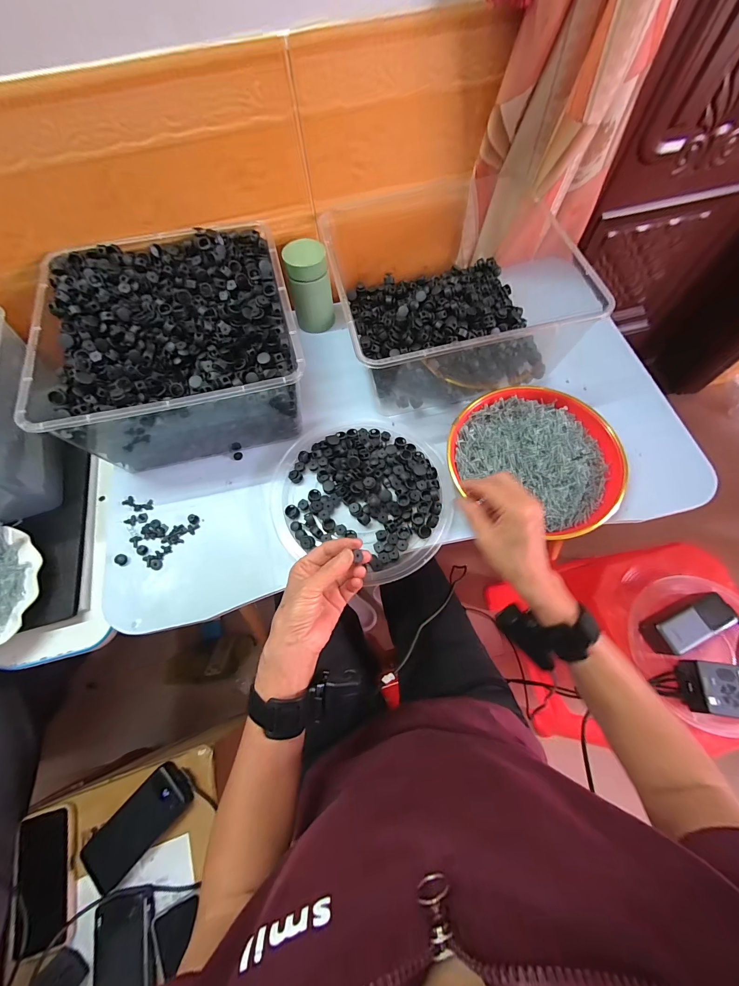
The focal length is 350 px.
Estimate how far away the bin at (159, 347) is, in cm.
47.8
